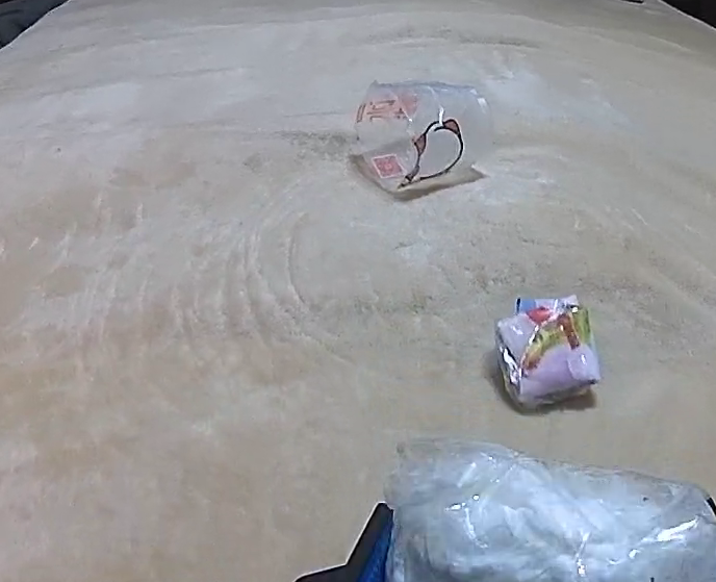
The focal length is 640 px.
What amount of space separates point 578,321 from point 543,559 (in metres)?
0.231

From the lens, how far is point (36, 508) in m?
0.237

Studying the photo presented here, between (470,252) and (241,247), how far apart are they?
0.134 meters

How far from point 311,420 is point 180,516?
0.073 metres

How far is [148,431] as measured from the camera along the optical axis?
0.889 ft

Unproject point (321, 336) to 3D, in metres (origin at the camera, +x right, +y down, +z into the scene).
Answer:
(-0.019, 0.022, 0.320)

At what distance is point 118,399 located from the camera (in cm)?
28.5

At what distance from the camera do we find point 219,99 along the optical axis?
0.554m

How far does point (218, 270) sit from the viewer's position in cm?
36.0

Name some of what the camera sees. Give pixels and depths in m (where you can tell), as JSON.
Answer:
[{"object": "bed", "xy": [26, 312], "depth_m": 0.330}, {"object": "small wrapper", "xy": [548, 361], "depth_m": 0.283}, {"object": "clear cup", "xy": [422, 137]}]

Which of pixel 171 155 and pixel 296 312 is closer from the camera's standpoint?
pixel 296 312

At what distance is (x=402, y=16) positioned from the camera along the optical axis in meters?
0.765

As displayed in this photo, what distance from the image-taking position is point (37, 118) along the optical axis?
0.551 metres

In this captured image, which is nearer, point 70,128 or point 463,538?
point 463,538

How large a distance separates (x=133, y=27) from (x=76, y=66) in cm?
20.1

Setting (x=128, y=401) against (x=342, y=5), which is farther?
(x=342, y=5)

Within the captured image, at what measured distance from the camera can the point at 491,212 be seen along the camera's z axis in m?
0.391

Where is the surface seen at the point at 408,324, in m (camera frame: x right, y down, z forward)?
(0.026, 0.017, 0.326)
